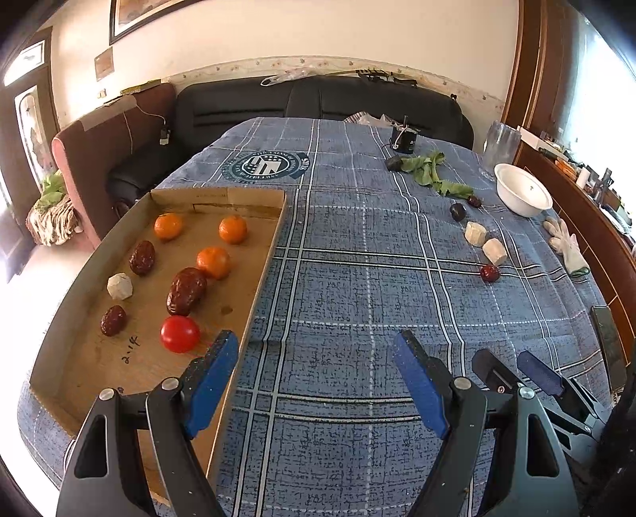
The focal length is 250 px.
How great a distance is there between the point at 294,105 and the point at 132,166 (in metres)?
0.966

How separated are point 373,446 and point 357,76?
1555 millimetres

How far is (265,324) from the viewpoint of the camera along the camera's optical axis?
0.197 meters

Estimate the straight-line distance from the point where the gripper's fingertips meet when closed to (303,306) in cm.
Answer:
8.1

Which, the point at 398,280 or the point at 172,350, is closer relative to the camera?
the point at 172,350

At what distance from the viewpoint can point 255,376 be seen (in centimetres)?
16.6

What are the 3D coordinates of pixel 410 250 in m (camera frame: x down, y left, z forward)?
(-0.019, -0.107, 0.266)

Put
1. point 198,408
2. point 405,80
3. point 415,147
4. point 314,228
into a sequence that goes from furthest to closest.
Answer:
point 405,80
point 415,147
point 314,228
point 198,408

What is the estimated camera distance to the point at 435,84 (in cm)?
104.6

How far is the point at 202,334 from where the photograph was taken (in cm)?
18.1

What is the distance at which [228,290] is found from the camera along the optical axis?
0.213 m

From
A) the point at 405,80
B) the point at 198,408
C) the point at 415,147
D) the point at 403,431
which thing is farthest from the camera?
the point at 405,80

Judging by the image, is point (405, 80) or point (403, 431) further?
point (405, 80)

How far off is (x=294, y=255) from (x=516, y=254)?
1.032 feet

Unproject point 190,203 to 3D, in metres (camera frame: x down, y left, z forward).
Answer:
(-0.083, 0.165, 0.282)

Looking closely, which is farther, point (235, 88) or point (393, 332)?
point (235, 88)

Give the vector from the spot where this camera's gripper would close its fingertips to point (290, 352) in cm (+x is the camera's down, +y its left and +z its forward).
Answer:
(3.1, 2.0, 5.0)

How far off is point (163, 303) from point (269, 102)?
1325 millimetres

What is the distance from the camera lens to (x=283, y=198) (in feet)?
0.869

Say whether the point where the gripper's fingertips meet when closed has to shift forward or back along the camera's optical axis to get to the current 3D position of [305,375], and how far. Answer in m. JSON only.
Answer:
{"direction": "forward", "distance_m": 0.039}

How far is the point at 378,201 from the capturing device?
327 millimetres

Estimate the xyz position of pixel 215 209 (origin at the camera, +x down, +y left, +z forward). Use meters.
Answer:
(-0.073, 0.128, 0.285)

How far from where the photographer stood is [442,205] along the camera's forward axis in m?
0.328

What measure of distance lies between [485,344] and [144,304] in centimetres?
32.9

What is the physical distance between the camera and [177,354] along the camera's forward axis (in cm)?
16.4

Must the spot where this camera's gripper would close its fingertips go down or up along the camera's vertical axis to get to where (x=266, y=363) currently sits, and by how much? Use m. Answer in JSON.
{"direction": "down", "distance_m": 0.039}

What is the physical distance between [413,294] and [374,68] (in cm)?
149.4
